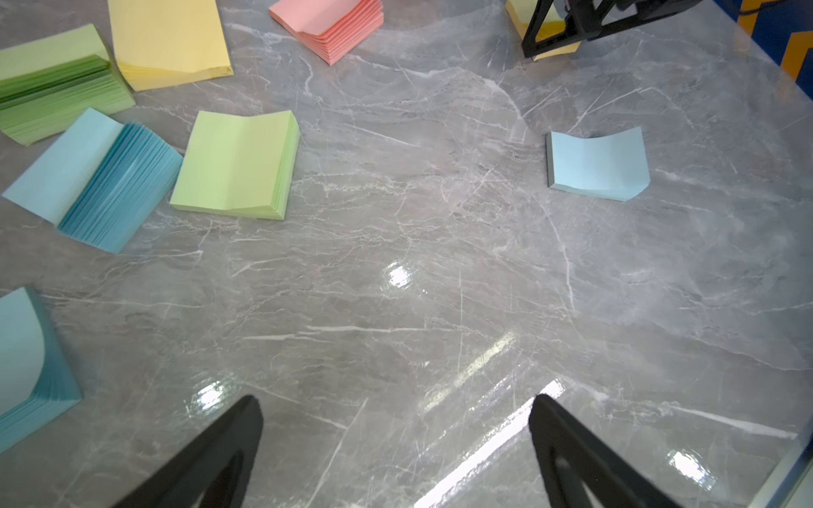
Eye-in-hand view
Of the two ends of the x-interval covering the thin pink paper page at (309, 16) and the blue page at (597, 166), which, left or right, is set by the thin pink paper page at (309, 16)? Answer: left
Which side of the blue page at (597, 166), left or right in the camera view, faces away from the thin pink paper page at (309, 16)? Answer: right
